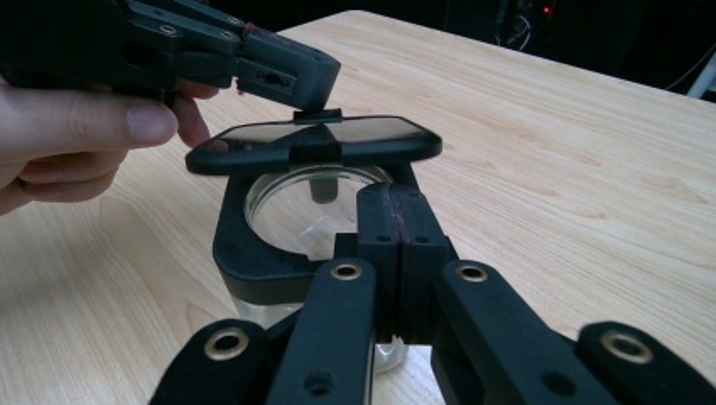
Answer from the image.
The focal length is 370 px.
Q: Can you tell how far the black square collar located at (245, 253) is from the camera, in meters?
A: 0.096 meters
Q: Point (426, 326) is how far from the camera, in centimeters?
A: 8.0 centimeters
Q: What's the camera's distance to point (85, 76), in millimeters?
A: 115 millimeters
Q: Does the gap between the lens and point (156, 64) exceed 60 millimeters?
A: yes
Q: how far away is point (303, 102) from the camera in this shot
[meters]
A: 0.158 meters
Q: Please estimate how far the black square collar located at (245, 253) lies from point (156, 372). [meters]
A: 0.118 meters
